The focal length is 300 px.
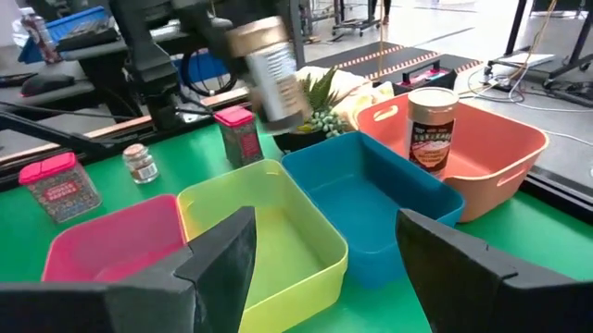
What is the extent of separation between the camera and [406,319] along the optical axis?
26.8 centimetres

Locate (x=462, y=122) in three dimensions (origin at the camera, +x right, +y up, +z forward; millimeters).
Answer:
(226, 64, 423)

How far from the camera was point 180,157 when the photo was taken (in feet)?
1.827

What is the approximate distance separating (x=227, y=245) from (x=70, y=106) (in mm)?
1033

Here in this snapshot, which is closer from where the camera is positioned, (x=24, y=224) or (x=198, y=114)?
(x=24, y=224)

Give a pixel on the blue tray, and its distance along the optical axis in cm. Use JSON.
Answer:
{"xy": [371, 208], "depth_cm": 38.7}

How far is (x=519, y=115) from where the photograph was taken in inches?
89.17

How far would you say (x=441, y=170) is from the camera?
40.4 centimetres

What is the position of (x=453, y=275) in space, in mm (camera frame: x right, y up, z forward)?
(37, -26, 74)

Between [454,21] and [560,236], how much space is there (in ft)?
15.132

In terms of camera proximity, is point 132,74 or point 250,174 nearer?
point 250,174

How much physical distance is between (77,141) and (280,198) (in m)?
0.427

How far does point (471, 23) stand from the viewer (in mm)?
3873

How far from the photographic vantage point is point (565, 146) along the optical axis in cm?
188.7

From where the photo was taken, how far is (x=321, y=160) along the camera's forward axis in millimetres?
412

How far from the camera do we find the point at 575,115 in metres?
2.167

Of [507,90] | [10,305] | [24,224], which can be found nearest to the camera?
[10,305]

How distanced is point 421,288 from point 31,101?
110.0 cm
